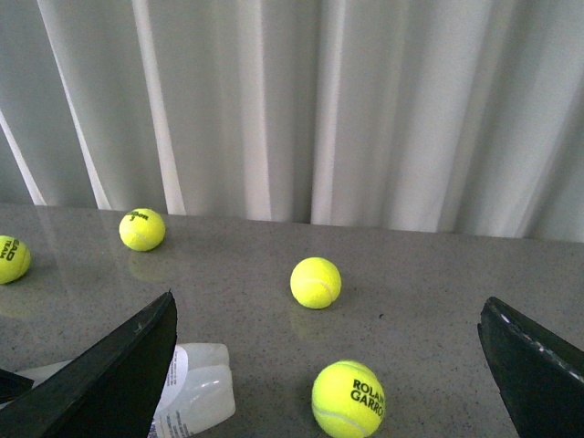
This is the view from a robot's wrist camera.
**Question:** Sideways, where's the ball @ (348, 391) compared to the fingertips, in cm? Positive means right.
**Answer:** +4.0

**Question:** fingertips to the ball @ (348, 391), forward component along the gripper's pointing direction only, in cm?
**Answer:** 12.5

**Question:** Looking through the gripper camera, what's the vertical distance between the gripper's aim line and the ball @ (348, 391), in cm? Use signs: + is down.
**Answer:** +21.7

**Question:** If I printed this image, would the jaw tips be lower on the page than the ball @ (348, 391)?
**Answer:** no

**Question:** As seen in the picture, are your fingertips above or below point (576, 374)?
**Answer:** above

